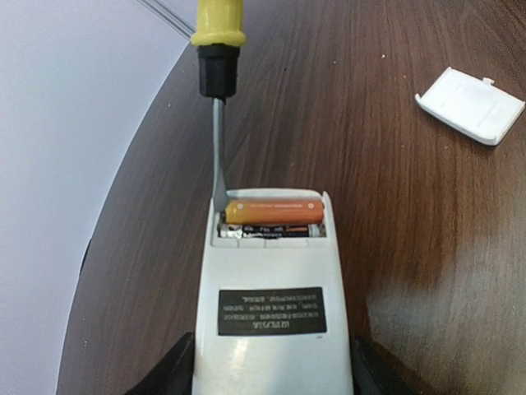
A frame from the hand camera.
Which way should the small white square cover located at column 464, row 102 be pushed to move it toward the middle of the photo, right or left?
Left
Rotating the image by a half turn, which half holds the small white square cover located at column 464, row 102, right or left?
Left
